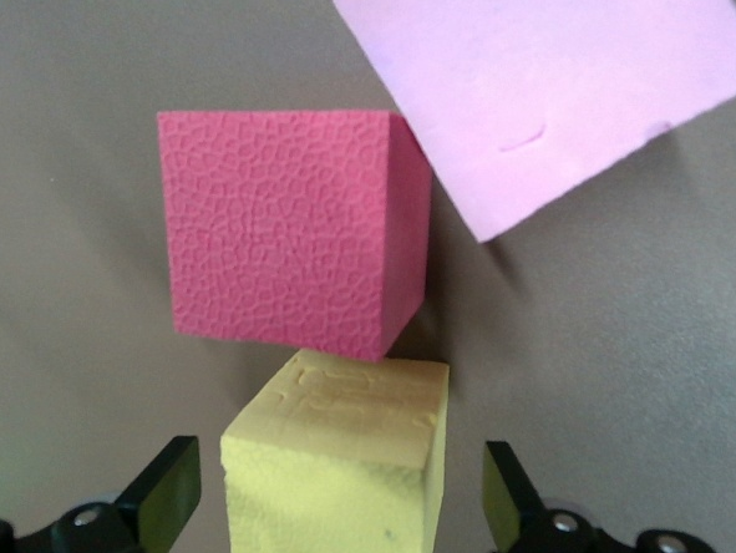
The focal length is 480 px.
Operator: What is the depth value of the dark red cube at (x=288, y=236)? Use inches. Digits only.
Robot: 4.6
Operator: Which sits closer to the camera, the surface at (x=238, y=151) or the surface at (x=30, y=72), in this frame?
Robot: surface at (x=238, y=151)
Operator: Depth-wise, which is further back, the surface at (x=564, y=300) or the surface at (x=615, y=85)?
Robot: surface at (x=564, y=300)
